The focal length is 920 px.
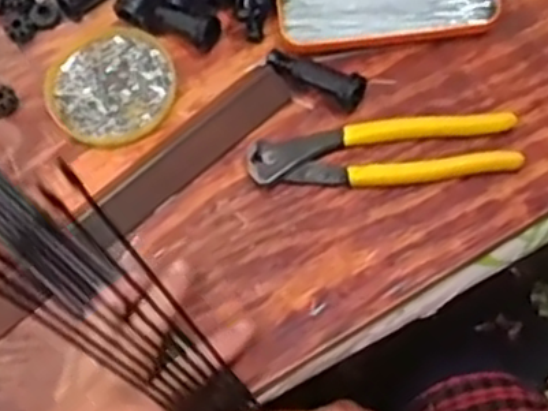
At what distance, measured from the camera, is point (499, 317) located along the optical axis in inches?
51.27

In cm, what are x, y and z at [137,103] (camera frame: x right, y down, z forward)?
(-8.9, -6.7, 60.3)

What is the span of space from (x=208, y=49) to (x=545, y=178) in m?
0.235

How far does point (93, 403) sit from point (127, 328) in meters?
0.043

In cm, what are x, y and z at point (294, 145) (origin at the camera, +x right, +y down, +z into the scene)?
(1.3, -3.7, 56.6)

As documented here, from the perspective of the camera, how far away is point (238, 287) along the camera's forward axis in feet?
1.805

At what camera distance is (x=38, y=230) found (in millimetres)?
564

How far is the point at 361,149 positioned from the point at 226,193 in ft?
0.295

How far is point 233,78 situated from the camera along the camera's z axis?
612 millimetres

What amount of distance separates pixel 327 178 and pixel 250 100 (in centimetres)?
7.8

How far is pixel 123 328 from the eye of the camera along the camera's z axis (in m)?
0.505

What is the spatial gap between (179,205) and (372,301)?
13.4 centimetres

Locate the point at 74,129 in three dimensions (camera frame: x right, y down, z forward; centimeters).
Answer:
(-12.9, -5.0, 60.1)

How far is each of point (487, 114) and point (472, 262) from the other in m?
0.094

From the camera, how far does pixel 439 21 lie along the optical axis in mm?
609

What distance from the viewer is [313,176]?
57.0 centimetres

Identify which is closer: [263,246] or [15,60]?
[263,246]

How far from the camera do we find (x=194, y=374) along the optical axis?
1.603 feet

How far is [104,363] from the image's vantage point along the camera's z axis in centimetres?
49.4
